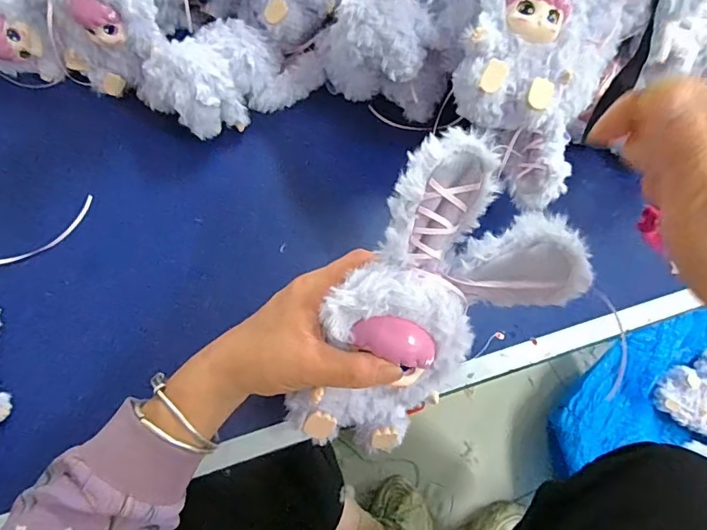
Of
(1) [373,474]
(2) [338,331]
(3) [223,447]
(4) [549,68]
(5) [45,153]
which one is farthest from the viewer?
(1) [373,474]

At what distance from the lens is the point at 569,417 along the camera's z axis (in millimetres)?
866

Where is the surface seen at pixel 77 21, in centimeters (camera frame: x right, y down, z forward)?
(-26.6, -23.4, 45.6)

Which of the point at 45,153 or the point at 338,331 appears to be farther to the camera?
the point at 45,153

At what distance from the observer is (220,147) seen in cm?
51.1

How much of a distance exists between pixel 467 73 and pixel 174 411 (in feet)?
1.147

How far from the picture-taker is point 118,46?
0.477m

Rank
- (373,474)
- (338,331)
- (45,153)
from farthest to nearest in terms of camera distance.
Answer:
(373,474) > (45,153) > (338,331)

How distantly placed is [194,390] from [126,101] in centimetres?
37.9

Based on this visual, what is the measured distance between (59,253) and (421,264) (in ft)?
1.145

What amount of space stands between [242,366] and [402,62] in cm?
30.5

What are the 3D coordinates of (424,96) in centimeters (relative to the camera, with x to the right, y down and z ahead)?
(7.6, -18.2, 51.9)

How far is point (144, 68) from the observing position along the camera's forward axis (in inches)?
18.74

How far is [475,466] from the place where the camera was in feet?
2.932

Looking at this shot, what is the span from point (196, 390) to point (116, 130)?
1.134 ft

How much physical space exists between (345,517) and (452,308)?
48.3cm

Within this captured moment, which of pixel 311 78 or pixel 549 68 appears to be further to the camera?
pixel 311 78

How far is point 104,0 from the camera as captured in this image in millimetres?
433

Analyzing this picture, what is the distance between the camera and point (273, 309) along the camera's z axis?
319mm

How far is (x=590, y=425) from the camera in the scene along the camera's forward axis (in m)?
0.865

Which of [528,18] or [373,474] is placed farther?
[373,474]

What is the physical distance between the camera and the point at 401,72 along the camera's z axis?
0.449m

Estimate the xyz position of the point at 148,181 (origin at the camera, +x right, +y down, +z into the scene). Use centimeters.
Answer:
(-21.2, -8.6, 49.1)
